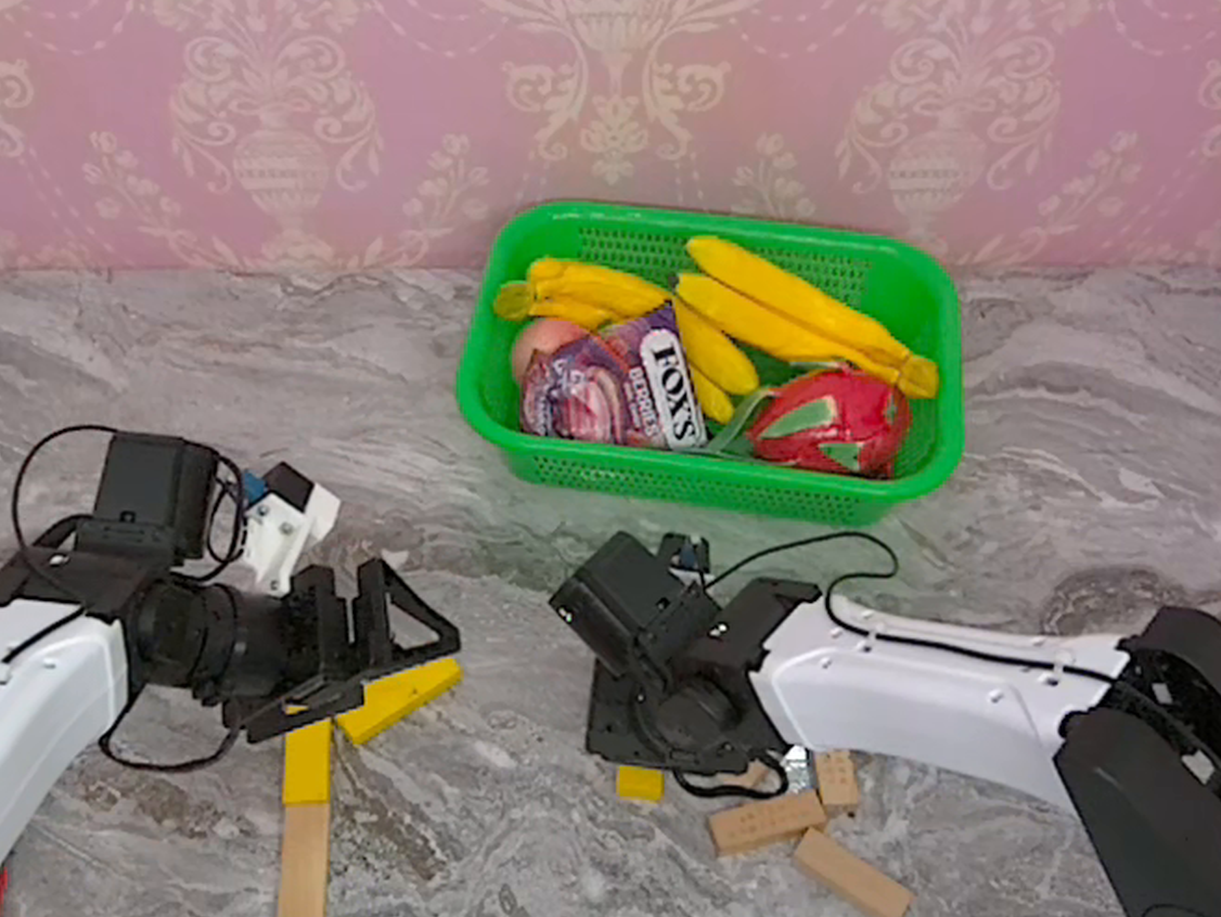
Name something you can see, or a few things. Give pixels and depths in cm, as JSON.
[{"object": "natural wooden block near yellow", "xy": [301, 828], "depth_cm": 90.6}, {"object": "green plastic basket", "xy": [913, 288], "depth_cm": 112.5}, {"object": "natural block right cluster bottom", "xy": [826, 860], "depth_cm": 89.4}, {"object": "purple snack packet", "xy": [620, 379], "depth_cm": 106.2}, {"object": "red dragon fruit", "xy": [837, 418], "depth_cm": 101.6}]
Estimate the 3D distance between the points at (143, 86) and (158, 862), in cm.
59.8
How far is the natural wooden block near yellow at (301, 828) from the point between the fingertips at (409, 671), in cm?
15.5
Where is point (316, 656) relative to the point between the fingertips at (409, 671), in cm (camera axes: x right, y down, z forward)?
-4.1, -2.6, -9.7
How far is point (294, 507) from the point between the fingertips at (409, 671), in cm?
12.3
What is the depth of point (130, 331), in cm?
119.6
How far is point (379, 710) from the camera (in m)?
0.963
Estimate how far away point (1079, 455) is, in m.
1.116
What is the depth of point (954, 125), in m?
1.131
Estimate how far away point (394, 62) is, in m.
1.078
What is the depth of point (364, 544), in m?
1.058
